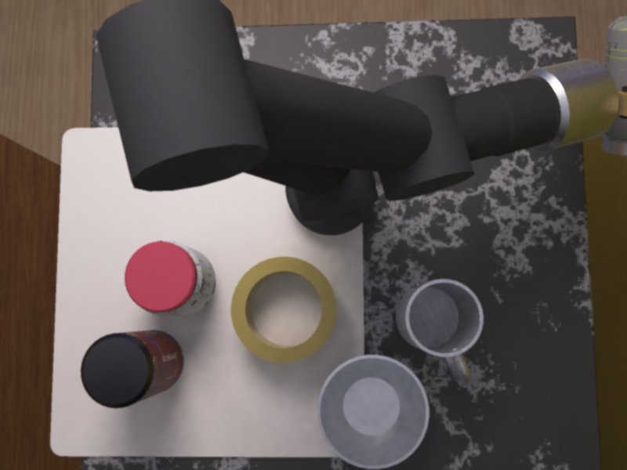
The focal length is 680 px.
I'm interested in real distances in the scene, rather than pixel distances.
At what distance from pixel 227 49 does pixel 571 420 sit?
550mm

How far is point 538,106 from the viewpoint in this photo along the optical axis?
21.41 inches

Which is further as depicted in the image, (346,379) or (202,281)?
(346,379)

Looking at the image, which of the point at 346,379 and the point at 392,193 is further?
the point at 346,379

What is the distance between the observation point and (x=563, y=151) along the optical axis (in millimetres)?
727

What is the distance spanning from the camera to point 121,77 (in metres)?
0.33

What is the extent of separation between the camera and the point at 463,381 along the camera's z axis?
61.6cm

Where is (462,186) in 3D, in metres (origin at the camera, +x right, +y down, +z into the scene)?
(0.159, -0.052, 0.728)

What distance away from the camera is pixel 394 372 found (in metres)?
0.69

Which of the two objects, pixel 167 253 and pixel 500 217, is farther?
pixel 500 217

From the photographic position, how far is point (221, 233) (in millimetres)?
731

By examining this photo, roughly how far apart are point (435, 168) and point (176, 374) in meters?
0.35

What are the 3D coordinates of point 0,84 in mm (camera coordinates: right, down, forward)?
(-804, -388, 1742)

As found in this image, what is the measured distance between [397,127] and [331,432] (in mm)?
348

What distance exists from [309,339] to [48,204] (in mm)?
961

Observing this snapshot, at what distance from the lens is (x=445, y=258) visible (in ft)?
2.36

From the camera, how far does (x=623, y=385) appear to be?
977 mm

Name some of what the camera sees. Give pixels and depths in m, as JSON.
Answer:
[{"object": "mug", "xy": [442, 323], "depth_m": 0.708}, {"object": "jar", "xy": [169, 279], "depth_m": 0.630}, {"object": "can", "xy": [131, 366], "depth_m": 0.597}]
